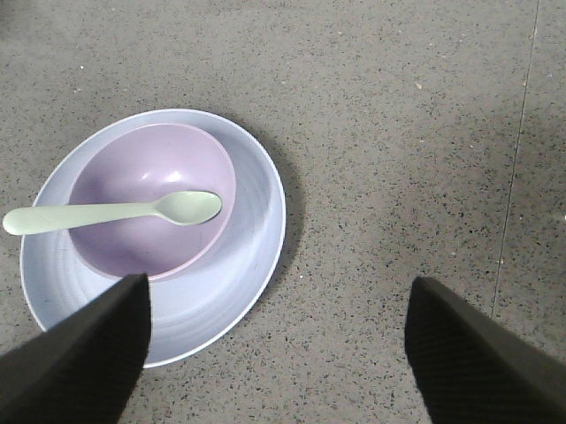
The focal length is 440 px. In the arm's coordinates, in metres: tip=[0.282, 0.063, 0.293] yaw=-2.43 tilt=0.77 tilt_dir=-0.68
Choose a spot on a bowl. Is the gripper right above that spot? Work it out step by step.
Bowl: at (154, 161)
Where the gripper would land: (328, 352)
Error right in the image ≈ -0.155 m
Error up in the image ≈ 0.165 m
Image right, in the arm's axes = (cos(yaw), sin(yaw)) = (cos(-2.43), sin(-2.43)) = (-0.757, -0.653)
Image up, in the arm's axes = (-sin(yaw), cos(yaw)) = (0.653, -0.757)
Move = error right × image right + error up × image up = -0.155 × (-0.757, -0.653) + 0.165 × (0.653, -0.757) = (0.225, -0.024) m
New position = tip + move = (0.282, 0.063) + (0.225, -0.024) = (0.507, 0.039) m
Length of the move = √(0.225² + (-0.024)²) = 0.226 m
Lined up (within 0.02 m)? 0.226 ≥ 0.02, so no
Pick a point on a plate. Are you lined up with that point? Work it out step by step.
Plate: at (199, 302)
Where the gripper would land: (328, 352)
Error right in the image ≈ -0.101 m
Error up in the image ≈ 0.037 m
Image right, in the arm's axes = (cos(yaw), sin(yaw)) = (cos(-2.43), sin(-2.43)) = (-0.757, -0.653)
Image up, in the arm's axes = (-sin(yaw), cos(yaw)) = (0.653, -0.757)
Move = error right × image right + error up × image up = -0.101 × (-0.757, -0.653) + 0.037 × (0.653, -0.757) = (0.101, 0.038) m
New position = tip + move = (0.282, 0.063) + (0.101, 0.038) = (0.383, 0.101) m
Length of the move = √(0.101² + 0.038²) = 0.108 m
Lined up (within 0.02 m)? 0.108 ≥ 0.02, so no
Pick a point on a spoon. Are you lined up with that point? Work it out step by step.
Spoon: at (183, 208)
Where the gripper would land: (328, 352)
Error right in the image ≈ -0.121 m
Error up in the image ≈ 0.117 m
Image right, in the arm's axes = (cos(yaw), sin(yaw)) = (cos(-2.43), sin(-2.43)) = (-0.757, -0.653)
Image up, in the arm's axes = (-sin(yaw), cos(yaw)) = (0.653, -0.757)
Move = error right × image right + error up × image up = -0.121 × (-0.757, -0.653) + 0.117 × (0.653, -0.757) = (0.168, -0.010) m
New position = tip + move = (0.282, 0.063) + (0.168, -0.010) = (0.450, 0.053) m
Length of the move = √(0.168² + (-0.010)²) = 0.168 m
Lined up (within 0.02 m)? 0.168 ≥ 0.02, so no
